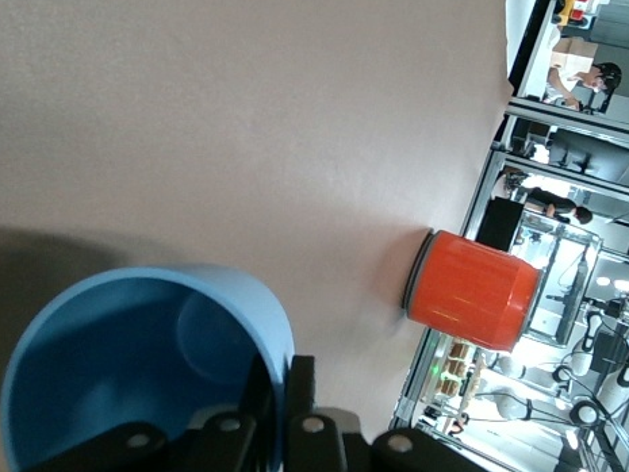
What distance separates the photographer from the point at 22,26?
0.157 m

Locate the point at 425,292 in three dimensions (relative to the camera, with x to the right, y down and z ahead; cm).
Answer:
(20.2, 10.3, 96.3)

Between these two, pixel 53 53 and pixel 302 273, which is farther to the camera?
pixel 302 273

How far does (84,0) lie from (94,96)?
34 millimetres

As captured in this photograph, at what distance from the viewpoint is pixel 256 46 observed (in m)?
0.273

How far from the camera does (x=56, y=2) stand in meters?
0.163

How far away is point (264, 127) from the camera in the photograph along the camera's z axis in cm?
31.0

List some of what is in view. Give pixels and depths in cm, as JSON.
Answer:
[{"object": "cup", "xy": [138, 350], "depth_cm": 21.0}]

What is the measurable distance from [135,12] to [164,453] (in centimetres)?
15.7

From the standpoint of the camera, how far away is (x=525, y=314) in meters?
0.905

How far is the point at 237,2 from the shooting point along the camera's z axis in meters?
0.246

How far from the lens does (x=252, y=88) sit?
285mm

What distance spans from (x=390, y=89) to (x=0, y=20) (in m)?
0.396

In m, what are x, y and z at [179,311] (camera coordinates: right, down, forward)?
(-0.060, 0.033, 0.235)

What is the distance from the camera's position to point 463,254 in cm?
95.9

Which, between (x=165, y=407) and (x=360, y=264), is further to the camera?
(x=360, y=264)

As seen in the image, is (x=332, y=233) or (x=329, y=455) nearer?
(x=329, y=455)

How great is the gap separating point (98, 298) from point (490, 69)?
100.4cm
